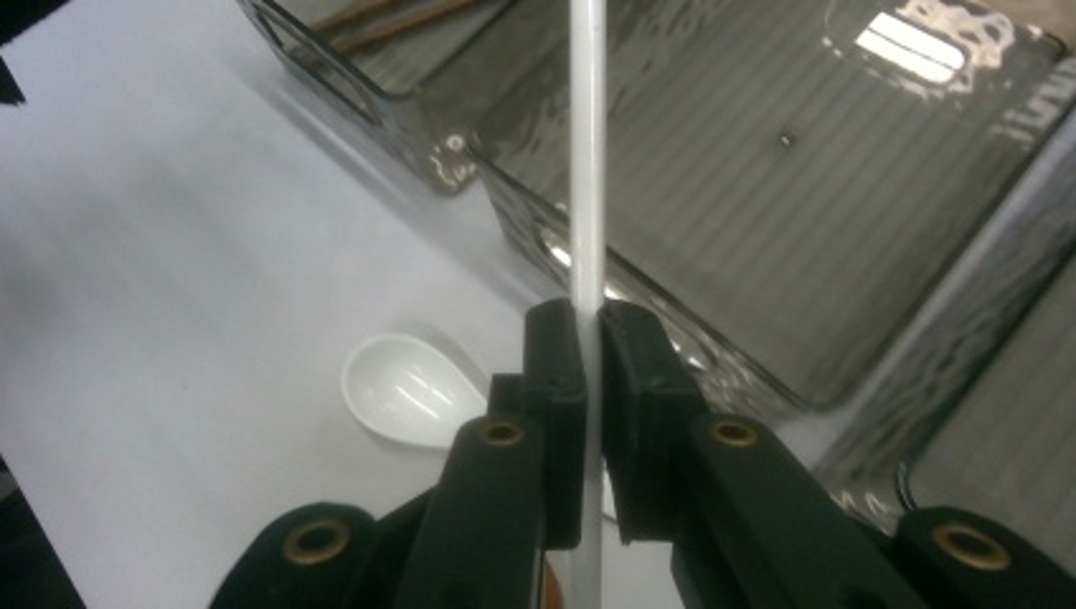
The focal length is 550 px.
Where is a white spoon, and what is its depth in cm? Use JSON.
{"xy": [412, 399], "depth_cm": 23.8}
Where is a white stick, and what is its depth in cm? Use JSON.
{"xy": [592, 247], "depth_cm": 9.2}
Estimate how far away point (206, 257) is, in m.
0.287
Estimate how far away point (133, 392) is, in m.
0.265
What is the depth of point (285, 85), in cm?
32.0
